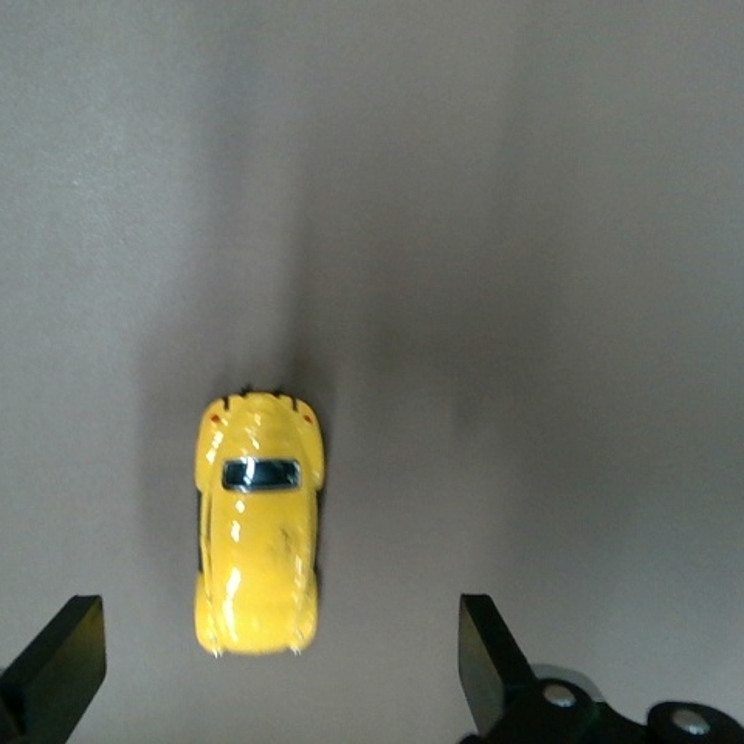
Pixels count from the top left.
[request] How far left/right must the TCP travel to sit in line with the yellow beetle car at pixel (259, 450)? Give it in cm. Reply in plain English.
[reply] Roughly 1.0 cm left for the yellow beetle car at pixel (259, 450).
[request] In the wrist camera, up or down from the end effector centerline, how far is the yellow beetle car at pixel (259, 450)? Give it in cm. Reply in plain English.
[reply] Looks like 3.6 cm up.
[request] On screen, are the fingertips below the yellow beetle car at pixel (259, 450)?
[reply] Yes.
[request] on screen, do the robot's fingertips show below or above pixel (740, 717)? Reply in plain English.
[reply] In the photo, the robot's fingertips are above pixel (740, 717).
